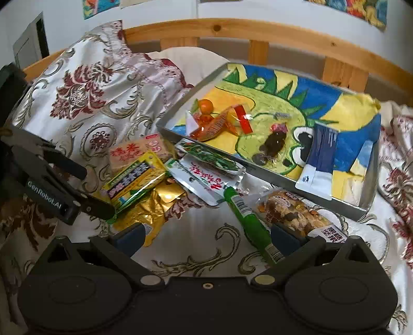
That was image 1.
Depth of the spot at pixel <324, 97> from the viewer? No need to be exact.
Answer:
32 centimeters
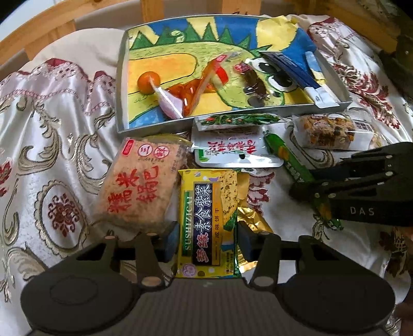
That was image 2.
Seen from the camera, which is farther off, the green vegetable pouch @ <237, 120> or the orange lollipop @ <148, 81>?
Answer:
the orange lollipop
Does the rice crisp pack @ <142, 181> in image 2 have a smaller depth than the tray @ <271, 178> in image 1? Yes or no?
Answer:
yes
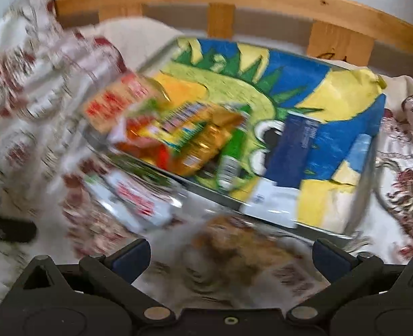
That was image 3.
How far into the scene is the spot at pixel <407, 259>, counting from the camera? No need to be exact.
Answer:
17 centimeters
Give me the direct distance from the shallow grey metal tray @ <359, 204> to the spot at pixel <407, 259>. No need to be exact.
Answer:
7 centimeters
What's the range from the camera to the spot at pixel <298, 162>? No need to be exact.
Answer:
24 centimeters
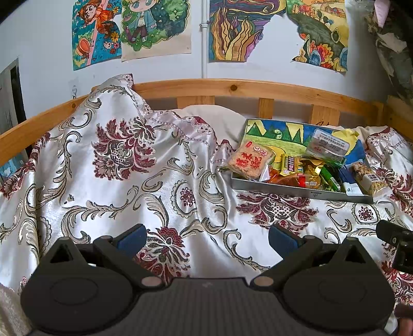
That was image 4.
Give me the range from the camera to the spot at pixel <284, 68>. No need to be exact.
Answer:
54 centimeters
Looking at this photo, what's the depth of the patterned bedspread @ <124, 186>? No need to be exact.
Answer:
35 centimeters
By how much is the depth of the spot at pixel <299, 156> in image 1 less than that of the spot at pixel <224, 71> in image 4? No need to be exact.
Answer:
30 centimeters
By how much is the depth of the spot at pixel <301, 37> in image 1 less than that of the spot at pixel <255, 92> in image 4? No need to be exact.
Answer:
20 centimeters
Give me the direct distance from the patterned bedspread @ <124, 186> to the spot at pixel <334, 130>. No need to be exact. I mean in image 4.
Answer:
59 centimeters
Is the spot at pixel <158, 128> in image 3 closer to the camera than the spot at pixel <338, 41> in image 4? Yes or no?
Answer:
yes
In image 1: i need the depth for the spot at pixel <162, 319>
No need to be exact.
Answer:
4 centimeters
